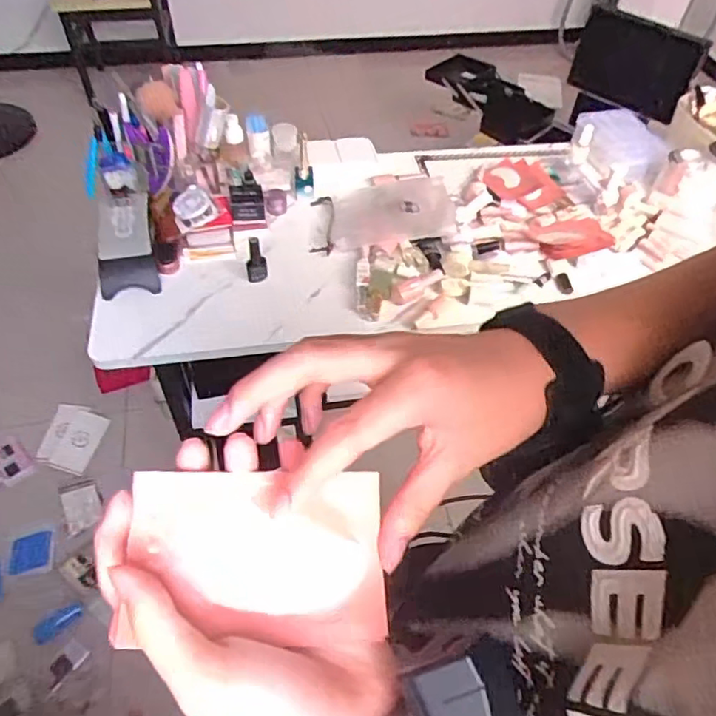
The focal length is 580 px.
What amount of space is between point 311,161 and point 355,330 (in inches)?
12.98

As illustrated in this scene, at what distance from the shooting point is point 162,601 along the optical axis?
0.21m

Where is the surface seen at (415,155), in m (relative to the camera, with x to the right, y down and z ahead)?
(0.104, -0.368, 1.061)

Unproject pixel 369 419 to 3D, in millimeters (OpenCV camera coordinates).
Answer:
(5, 25, 235)

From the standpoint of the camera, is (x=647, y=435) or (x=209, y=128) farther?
(x=209, y=128)

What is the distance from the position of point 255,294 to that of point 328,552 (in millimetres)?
625

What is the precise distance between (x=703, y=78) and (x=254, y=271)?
1638mm

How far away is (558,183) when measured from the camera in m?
1.00

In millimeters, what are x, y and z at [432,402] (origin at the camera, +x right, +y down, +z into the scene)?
(31, 19, 246)

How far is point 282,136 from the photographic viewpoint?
967 millimetres

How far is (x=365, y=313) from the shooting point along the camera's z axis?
2.681 ft

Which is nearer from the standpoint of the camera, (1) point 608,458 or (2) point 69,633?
(1) point 608,458

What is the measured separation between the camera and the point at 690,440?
0.22 meters

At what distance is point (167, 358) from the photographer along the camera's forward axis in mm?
763

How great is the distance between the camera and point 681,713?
0.17 m

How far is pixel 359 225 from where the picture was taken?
0.88 metres

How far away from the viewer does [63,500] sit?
1.36m

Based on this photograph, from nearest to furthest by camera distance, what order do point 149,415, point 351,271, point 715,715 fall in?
point 715,715, point 351,271, point 149,415

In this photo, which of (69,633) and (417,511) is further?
(69,633)

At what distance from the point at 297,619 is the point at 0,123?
2549 millimetres

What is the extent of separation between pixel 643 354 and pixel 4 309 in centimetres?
249.2

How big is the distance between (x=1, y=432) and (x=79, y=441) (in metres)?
0.21

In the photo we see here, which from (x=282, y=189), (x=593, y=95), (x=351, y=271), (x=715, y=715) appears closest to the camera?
(x=715, y=715)
